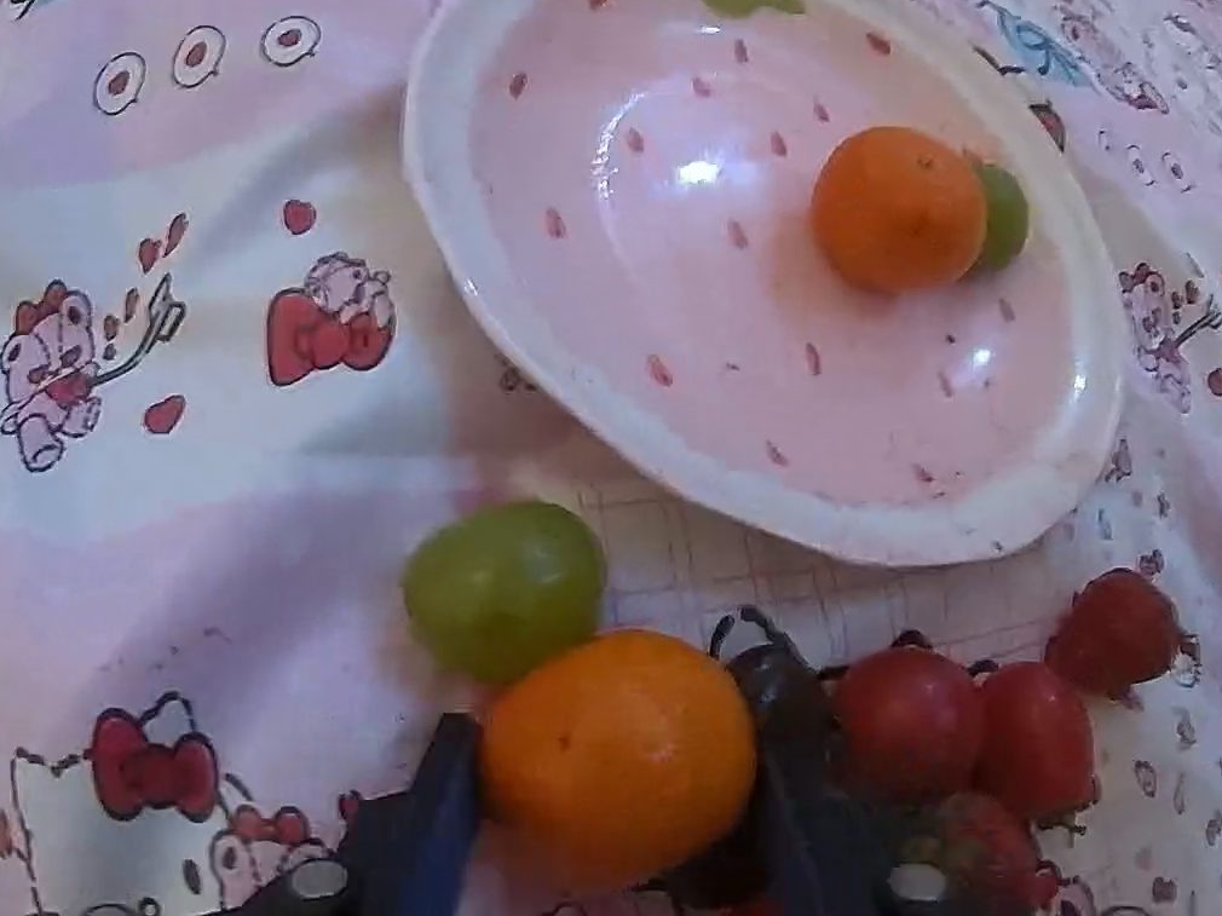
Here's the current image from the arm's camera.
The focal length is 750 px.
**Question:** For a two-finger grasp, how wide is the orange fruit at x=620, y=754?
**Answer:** About 40 millimetres

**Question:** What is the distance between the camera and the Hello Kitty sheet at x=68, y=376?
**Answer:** About 120 millimetres

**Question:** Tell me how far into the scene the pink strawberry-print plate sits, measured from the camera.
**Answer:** About 171 millimetres

